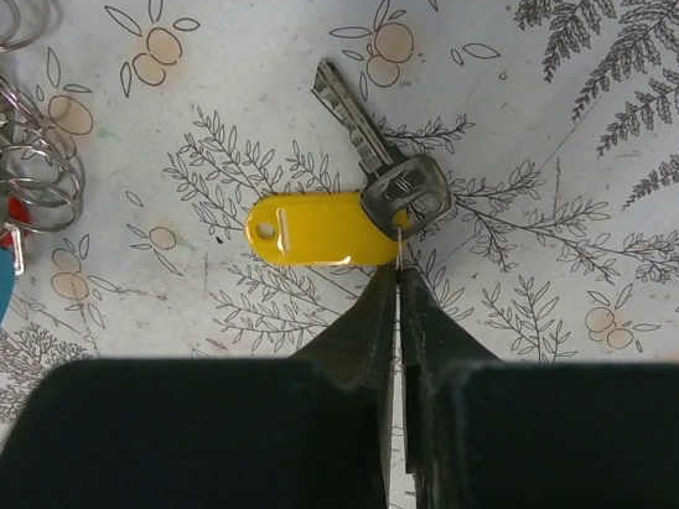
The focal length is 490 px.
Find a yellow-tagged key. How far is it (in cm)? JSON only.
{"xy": [317, 229], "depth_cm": 14.3}
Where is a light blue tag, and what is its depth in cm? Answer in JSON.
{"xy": [6, 258], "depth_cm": 14.1}
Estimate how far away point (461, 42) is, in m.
0.121
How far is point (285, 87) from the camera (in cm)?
12.8
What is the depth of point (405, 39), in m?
0.121
